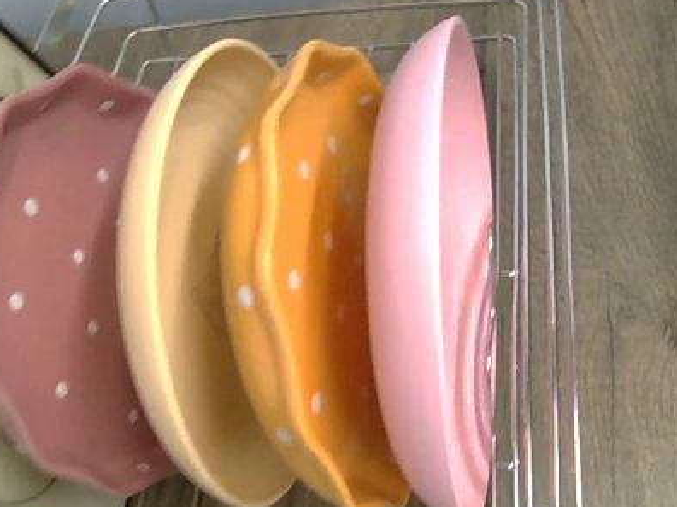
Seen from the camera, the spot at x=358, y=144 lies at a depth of 31.7cm.
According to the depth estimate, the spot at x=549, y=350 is 37.2cm from the camera.
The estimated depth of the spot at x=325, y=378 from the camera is 24.5cm.
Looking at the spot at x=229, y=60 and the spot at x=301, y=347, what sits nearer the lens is the spot at x=301, y=347.
